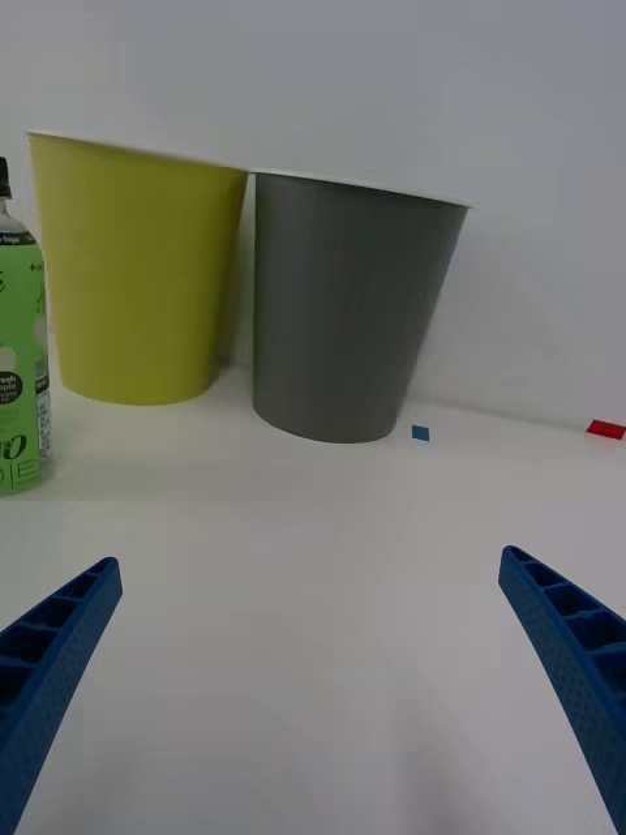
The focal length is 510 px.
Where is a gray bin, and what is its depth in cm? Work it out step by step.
Pixel: (344, 303)
Endpoints: (320, 440), (362, 187)
Size in the image = √((362 - 320)² + (440 - 187)²) = 256 px
Real size ≈ 22.8 cm
Depth = focal length × real size / size in the image = 510 × 22.8 / 256 = 45.4 cm
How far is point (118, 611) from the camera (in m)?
0.27
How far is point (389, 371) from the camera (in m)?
0.48
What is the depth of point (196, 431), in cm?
47.4
